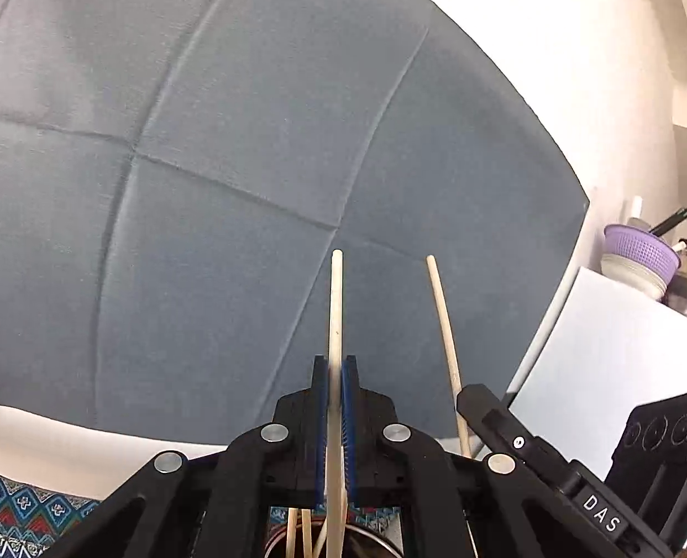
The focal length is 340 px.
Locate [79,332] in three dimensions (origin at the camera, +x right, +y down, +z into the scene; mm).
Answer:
(-253, 51, 252)

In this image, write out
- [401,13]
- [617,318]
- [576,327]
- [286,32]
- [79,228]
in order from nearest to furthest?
1. [79,228]
2. [286,32]
3. [401,13]
4. [617,318]
5. [576,327]

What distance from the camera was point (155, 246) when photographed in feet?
0.870

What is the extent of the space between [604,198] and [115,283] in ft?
3.287

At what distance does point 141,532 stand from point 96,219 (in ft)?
0.893

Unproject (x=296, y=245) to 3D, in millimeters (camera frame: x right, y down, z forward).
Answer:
(-46, -33, 333)

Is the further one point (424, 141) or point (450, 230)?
point (450, 230)

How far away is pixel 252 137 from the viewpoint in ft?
0.902

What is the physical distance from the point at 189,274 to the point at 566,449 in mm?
846

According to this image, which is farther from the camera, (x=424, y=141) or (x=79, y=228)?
(x=424, y=141)

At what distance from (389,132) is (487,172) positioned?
177mm

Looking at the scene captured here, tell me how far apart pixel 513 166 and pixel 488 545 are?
515mm

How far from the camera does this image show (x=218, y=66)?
0.236 metres

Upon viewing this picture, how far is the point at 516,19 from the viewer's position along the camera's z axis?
356 mm

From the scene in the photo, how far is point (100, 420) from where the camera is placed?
0.291 m

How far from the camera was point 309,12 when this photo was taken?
0.250m

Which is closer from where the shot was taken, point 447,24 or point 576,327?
point 447,24

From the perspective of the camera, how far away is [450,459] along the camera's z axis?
6.9 centimetres

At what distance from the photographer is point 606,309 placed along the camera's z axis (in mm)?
625

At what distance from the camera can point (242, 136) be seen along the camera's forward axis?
0.886 feet

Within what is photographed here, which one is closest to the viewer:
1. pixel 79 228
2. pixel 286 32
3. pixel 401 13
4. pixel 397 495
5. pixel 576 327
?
pixel 397 495

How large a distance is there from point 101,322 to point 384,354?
347 mm

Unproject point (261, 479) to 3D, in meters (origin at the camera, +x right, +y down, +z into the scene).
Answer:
(-0.018, 0.044, 0.064)
